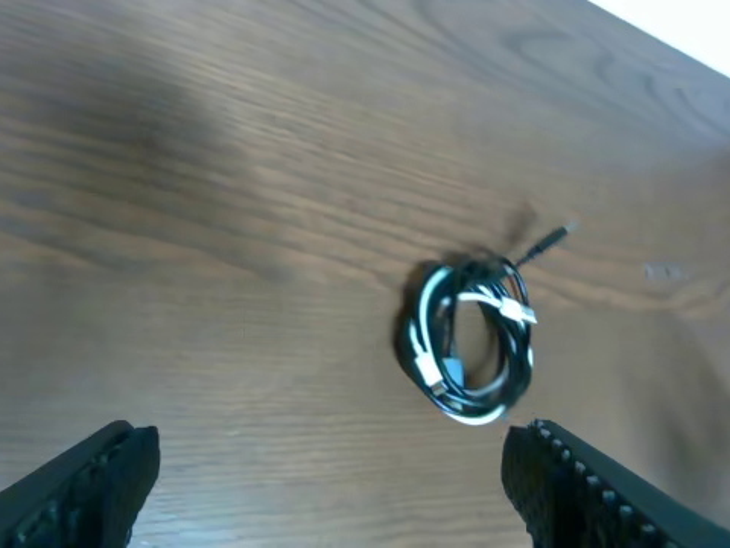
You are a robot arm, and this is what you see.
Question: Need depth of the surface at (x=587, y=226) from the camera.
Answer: 455 millimeters.

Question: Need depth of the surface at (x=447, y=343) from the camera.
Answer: 321 millimeters.

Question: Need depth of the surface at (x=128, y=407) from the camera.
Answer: 230 millimeters.

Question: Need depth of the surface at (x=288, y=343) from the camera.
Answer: 281 millimeters.

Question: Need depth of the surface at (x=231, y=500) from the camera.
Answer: 246 millimeters.

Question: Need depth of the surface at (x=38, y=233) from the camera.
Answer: 225 millimeters.

